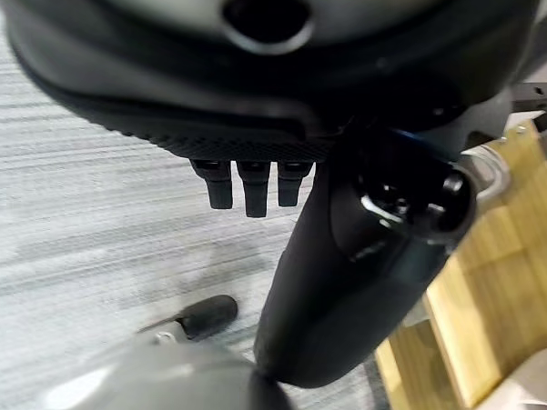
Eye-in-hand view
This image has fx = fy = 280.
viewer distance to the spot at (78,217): 542 millimetres
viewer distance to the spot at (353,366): 78 millimetres
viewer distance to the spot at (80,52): 47 millimetres
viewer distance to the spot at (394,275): 56 millimetres
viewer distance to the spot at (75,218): 541 millimetres
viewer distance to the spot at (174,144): 69 millimetres
